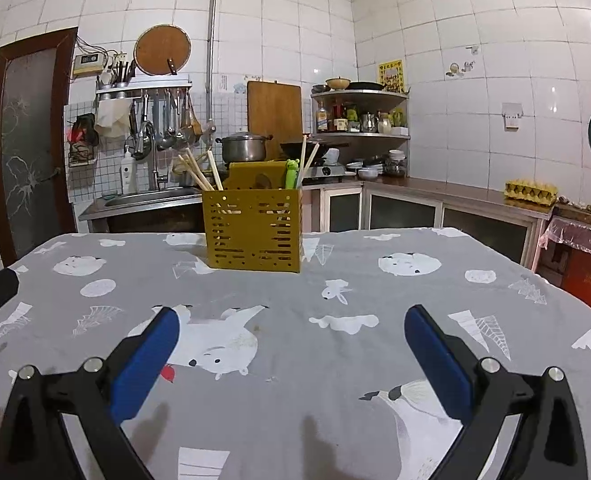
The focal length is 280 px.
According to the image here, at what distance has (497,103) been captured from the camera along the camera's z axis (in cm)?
121.3

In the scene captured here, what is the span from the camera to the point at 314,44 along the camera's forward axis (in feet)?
5.977

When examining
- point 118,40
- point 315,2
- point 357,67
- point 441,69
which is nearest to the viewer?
point 118,40

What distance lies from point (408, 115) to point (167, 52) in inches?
69.47

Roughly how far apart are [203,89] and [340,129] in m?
1.014

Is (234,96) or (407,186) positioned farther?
(234,96)

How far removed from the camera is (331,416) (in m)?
0.175

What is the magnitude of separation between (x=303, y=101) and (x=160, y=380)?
2077mm

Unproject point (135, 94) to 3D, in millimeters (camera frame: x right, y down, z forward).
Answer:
(-915, -820, 1217)

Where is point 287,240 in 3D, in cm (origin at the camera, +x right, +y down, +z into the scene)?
(-1.1, 0.1, 41.8)

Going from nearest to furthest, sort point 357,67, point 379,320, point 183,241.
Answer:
point 379,320
point 183,241
point 357,67

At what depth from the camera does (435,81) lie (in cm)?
153.5

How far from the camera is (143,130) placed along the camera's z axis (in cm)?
114.9

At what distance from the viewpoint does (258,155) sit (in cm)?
141.9

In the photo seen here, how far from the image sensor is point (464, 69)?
131.8cm

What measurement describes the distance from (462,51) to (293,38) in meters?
1.268

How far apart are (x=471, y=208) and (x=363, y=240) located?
33.57 inches

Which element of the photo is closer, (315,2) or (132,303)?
(132,303)

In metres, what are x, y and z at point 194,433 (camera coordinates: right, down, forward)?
(-0.071, 0.142, 0.154)

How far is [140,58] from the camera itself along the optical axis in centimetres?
119.6

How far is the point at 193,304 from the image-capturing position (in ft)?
1.079

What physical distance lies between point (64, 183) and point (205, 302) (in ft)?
5.141

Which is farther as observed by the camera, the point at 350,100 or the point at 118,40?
the point at 350,100
